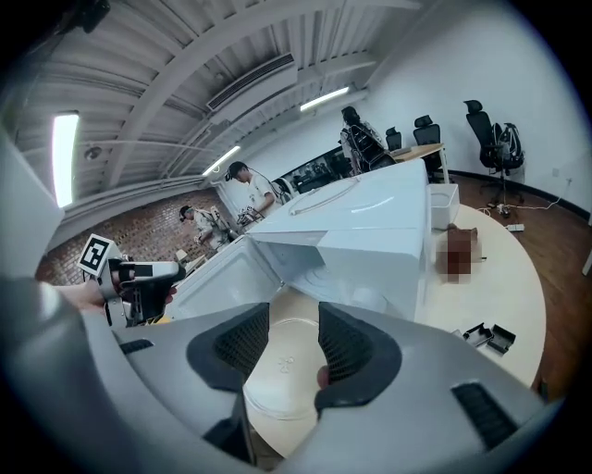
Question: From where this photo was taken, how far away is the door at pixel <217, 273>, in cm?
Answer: 39.8 cm

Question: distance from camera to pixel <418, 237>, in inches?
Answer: 3.3 in

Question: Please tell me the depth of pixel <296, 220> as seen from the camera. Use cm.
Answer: 25.3 cm

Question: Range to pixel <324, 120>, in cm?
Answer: 326.6 cm

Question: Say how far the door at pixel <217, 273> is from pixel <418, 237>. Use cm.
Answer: 47.2 cm

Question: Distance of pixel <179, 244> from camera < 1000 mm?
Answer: No

